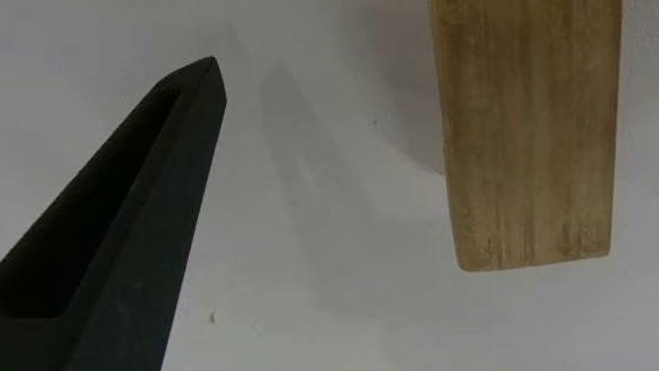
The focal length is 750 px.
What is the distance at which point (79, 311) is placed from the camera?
80mm

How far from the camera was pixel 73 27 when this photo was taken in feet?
0.485

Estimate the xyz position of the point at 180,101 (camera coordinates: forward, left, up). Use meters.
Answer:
(0.110, 0.021, 0.012)

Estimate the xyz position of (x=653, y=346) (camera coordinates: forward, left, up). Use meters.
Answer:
(0.199, -0.089, -0.045)

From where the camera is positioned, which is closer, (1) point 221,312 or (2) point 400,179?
(2) point 400,179

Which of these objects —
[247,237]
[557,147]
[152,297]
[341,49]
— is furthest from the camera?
[247,237]

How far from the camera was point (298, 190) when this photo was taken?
170 millimetres

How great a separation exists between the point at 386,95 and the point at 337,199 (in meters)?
0.029

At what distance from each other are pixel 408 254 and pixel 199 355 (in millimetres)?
62

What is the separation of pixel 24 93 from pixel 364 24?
68mm

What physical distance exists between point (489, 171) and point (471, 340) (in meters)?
0.084

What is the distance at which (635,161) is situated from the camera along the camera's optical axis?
160mm

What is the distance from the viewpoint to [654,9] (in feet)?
0.450

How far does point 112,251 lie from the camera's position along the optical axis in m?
0.086

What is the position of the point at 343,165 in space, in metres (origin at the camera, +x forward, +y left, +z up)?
(0.165, -0.004, 0.005)

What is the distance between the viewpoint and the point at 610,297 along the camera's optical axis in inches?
7.36

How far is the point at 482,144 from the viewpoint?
123mm

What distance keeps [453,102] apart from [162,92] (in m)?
0.044

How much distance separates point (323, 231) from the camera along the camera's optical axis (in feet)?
0.580

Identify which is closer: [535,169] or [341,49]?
[535,169]

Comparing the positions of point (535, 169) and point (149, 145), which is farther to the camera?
point (535, 169)

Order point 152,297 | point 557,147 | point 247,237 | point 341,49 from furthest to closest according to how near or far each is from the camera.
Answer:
point 247,237 > point 341,49 > point 557,147 > point 152,297
